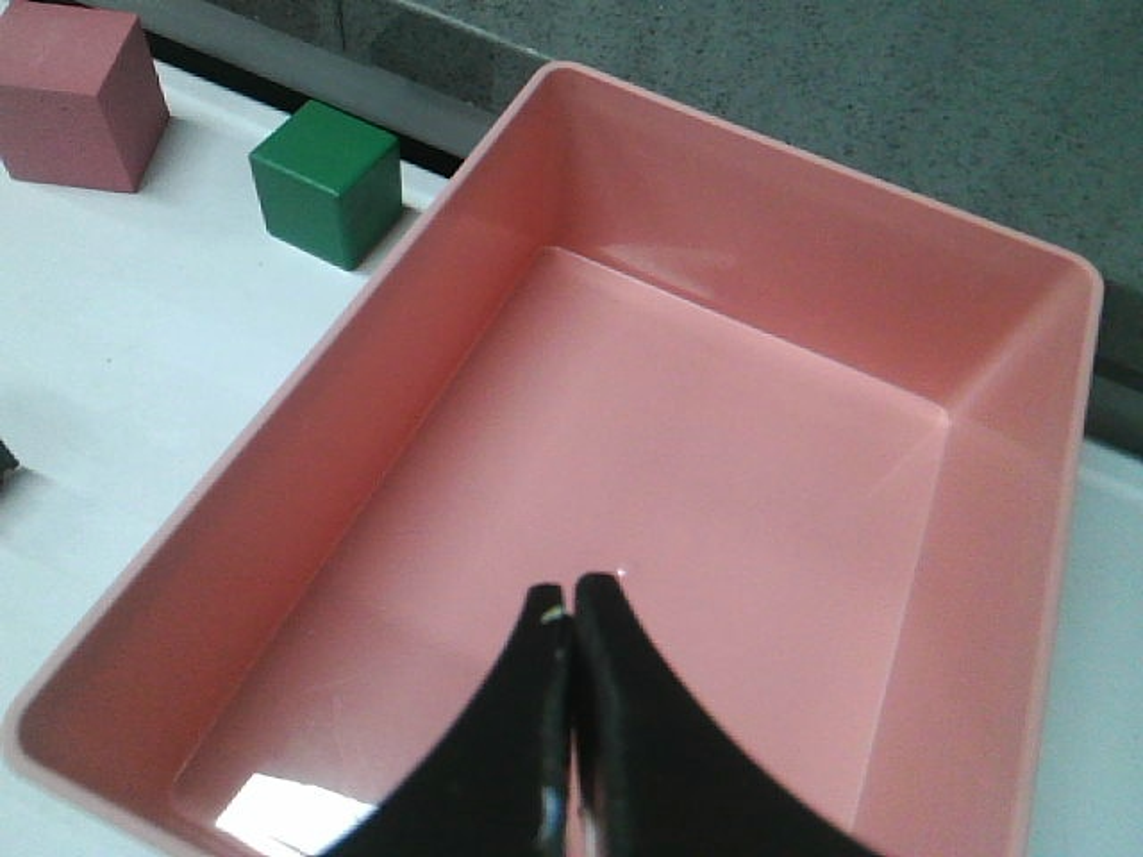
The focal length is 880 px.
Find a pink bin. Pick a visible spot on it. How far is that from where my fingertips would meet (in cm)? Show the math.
Where the fingertips would meet: at (588, 649), depth ≈ 11.7 cm
Pink bin: at (672, 352), depth ≈ 42.3 cm
Ahead = object depth − fingertip depth = 42.3 − 11.7 = 30.6 cm
Right of the fingertips ≈ 4.8 cm
Down from the fingertips ≈ -5.9 cm
Distance = √(ahead² + right² + down²) = √(30.6² + 4.8² + (-5.9)²) = 31.5 cm
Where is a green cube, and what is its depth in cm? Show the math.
Location: (327, 170)
Opposite edges: (255, 148), (397, 215)
Size in the image = √((397 − 255)² + (215 − 148)²) = 157 px
True size ≈ 7.2 cm
Distance = focal length × true size ÷ size in the image = 880 × 7.2 ÷ 157 = 40.4 cm
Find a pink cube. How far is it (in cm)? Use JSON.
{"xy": [84, 115], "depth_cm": 40.3}
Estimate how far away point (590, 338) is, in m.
0.42
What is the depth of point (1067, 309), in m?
0.35
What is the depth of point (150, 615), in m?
0.24
